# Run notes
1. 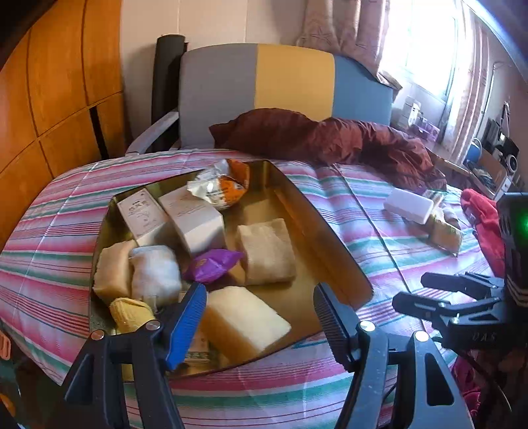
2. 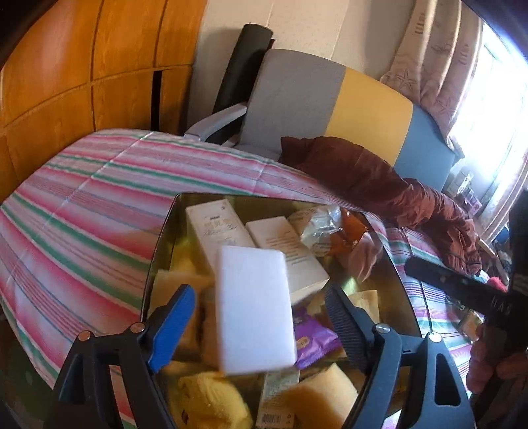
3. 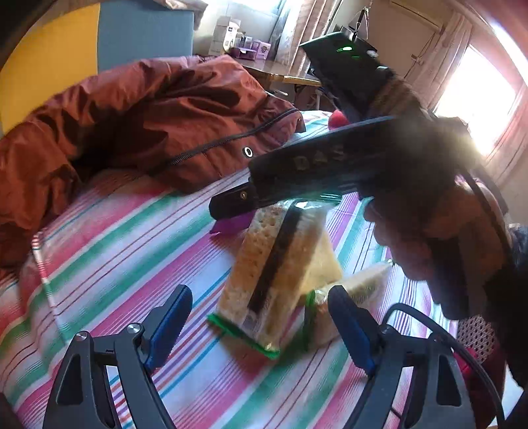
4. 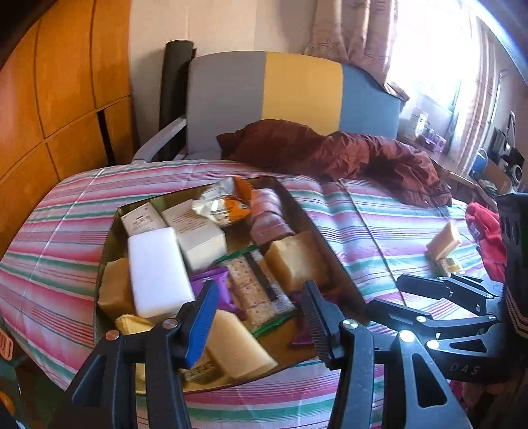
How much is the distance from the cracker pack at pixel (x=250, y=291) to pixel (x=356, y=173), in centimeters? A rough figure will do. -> 40
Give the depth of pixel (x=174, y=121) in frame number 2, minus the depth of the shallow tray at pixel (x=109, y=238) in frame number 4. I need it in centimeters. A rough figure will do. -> 80
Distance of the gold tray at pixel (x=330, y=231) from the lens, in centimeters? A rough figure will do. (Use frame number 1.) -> 22
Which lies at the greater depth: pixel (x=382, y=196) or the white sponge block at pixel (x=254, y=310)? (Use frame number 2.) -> pixel (x=382, y=196)
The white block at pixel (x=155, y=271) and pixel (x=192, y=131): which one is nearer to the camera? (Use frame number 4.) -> white block at pixel (x=155, y=271)
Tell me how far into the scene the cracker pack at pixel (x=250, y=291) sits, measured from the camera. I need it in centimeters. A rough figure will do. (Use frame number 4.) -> 22
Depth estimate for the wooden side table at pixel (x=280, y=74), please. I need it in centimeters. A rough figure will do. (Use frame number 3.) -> 66
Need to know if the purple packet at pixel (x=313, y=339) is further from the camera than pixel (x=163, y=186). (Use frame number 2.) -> no
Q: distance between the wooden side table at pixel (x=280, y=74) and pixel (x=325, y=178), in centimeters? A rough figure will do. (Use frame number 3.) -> 85
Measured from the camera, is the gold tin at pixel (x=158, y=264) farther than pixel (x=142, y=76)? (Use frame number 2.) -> no
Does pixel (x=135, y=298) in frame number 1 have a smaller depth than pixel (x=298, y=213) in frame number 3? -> no
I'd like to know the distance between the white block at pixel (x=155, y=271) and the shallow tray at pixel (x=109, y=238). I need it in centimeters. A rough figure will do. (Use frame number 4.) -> 12
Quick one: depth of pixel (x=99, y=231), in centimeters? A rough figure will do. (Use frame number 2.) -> 22
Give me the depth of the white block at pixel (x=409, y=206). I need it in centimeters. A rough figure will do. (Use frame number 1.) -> 30
